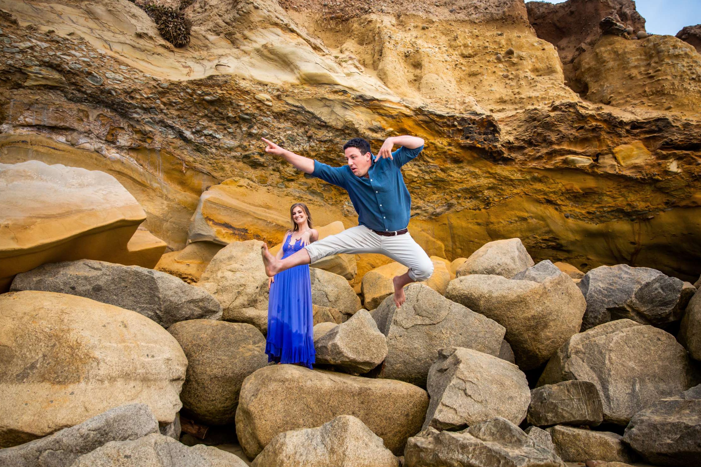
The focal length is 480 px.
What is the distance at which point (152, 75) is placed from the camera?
8.77 m

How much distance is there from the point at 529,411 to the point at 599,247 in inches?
232

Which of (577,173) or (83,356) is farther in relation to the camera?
(577,173)

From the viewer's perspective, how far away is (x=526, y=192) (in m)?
9.37

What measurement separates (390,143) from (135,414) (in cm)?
300

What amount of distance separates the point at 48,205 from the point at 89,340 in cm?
182

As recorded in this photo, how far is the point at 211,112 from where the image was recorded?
8980 mm

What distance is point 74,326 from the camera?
4494 mm

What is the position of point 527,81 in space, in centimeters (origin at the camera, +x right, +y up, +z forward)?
(377, 325, 1023)

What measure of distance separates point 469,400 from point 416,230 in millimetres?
5587

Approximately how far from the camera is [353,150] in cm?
454

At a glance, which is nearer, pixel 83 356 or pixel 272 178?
pixel 83 356

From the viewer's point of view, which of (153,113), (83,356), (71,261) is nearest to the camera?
(83,356)

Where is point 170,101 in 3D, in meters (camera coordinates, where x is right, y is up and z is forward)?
(-3.28, 2.40, 8.82)

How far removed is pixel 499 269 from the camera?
7365 mm

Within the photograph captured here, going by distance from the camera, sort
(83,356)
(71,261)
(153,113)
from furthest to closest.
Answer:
(153,113), (71,261), (83,356)

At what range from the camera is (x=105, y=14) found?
9149 millimetres

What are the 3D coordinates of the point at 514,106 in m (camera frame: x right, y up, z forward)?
(3.41, 2.64, 9.97)

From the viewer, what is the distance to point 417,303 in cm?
572

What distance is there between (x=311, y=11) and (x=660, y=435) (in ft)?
35.6

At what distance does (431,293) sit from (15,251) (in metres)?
4.50

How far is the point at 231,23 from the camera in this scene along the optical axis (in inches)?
390

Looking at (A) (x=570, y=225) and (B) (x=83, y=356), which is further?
(A) (x=570, y=225)
